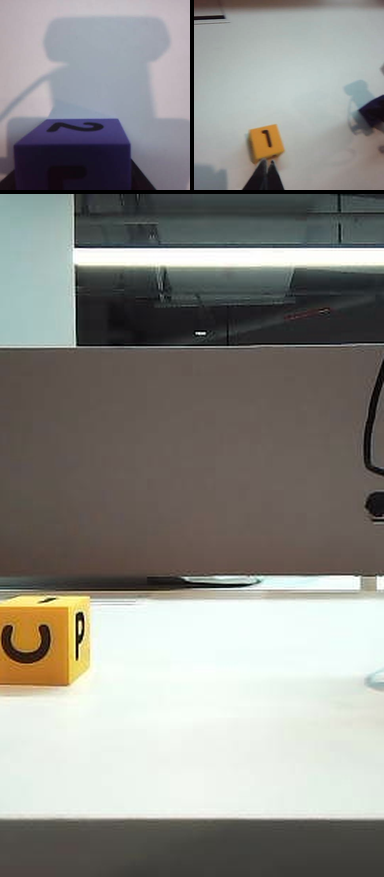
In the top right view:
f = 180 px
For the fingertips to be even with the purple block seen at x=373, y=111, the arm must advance 28.8 centimeters.
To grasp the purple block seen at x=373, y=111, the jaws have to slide right.
